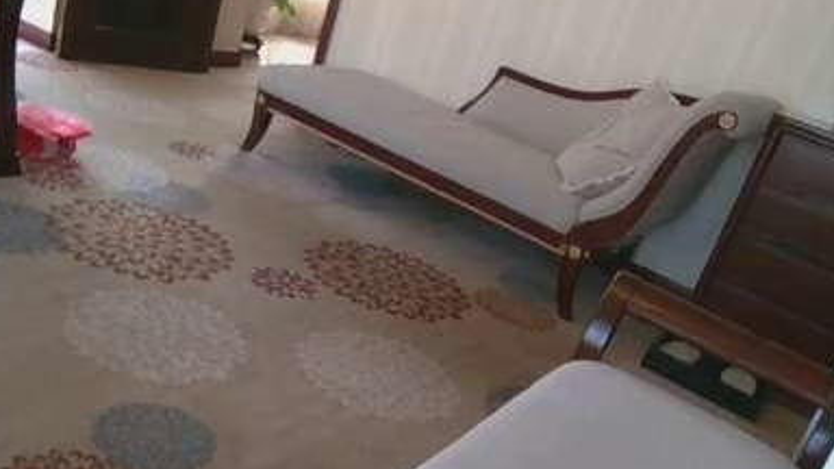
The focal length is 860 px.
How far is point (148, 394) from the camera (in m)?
1.853
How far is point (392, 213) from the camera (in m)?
3.445
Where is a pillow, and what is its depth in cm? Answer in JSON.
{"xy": [604, 159], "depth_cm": 303.8}
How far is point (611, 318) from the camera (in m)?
1.617
